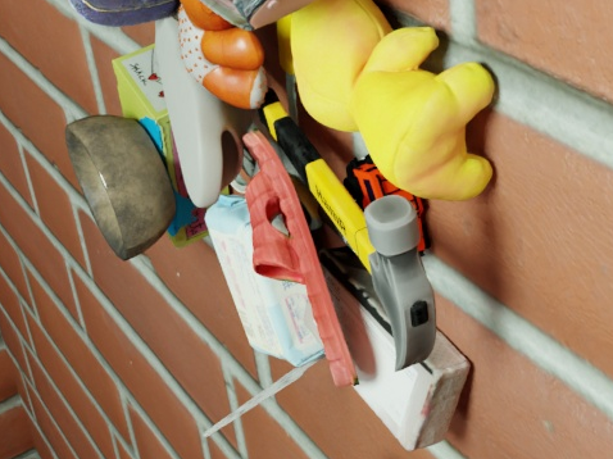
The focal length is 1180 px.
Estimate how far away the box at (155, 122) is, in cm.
133.5
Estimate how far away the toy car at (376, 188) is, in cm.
96.3
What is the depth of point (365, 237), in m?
0.946
